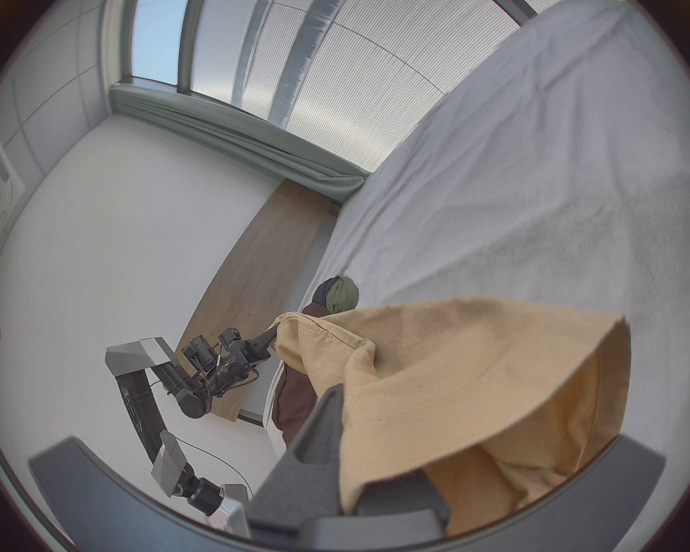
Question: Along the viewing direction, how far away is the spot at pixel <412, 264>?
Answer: 35.6 centimetres

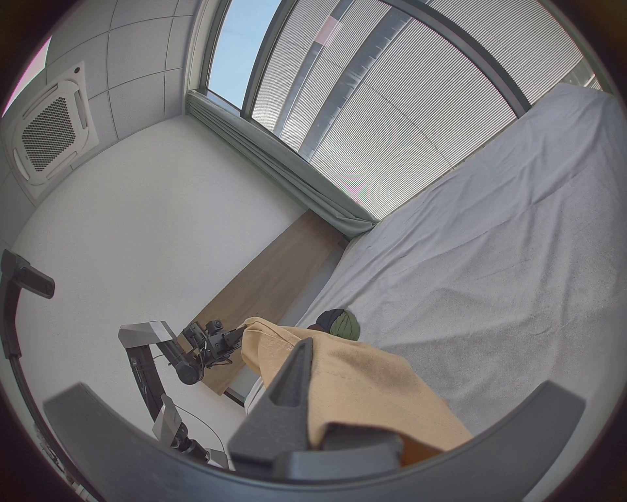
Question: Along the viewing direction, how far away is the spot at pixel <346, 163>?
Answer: 119.1 centimetres

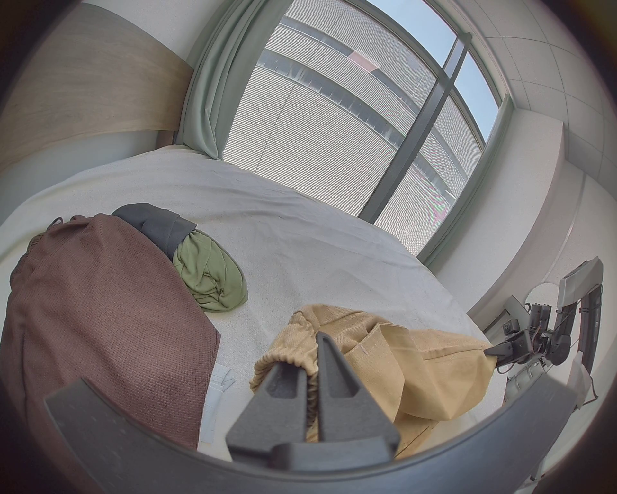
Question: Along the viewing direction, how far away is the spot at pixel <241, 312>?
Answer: 22.4 centimetres

